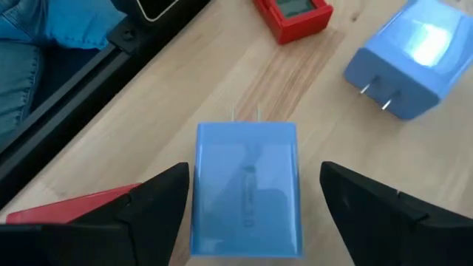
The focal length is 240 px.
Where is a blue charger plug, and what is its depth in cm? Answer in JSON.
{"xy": [409, 63], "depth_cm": 11.7}
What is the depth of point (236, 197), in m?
0.098
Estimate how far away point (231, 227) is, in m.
0.094
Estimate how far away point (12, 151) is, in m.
0.133
